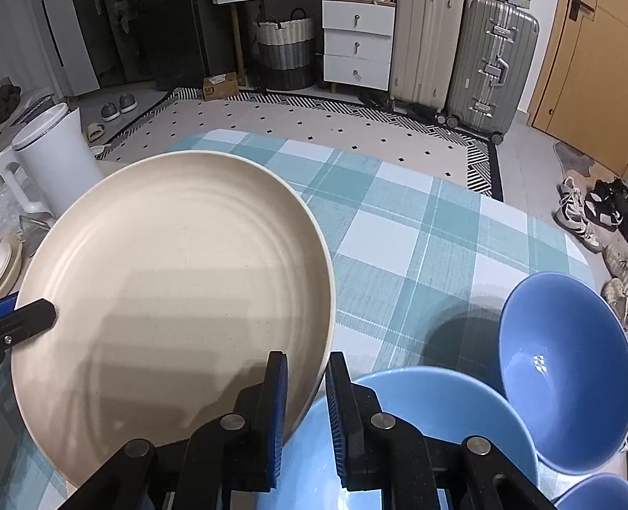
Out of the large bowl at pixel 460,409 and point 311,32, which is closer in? Going with the large bowl at pixel 460,409.
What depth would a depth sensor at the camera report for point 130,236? Roughly 173 mm from the viewpoint.
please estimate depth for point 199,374 Close to 142 mm.
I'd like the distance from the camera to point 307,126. 1513 mm.
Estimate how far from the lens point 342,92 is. The depth is 1770 mm.
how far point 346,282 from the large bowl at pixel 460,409 That's roughly 178 mm.
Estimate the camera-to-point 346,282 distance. About 328 mm from the camera.
